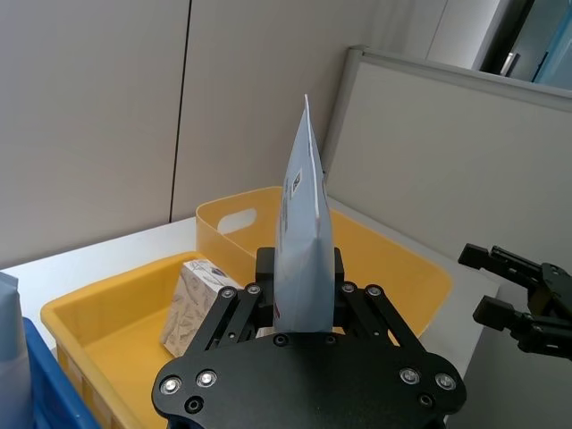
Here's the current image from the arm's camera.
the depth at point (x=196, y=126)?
20.9in
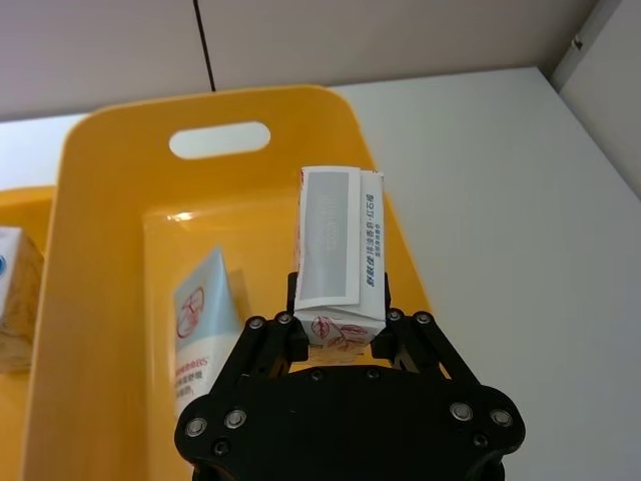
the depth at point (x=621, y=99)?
17.4in
